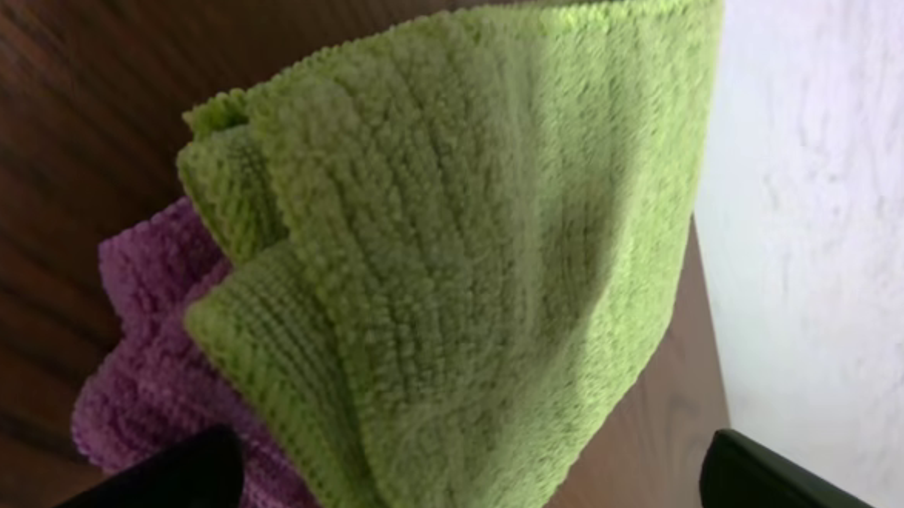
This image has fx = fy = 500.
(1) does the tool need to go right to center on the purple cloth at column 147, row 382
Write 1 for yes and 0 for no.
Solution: 0
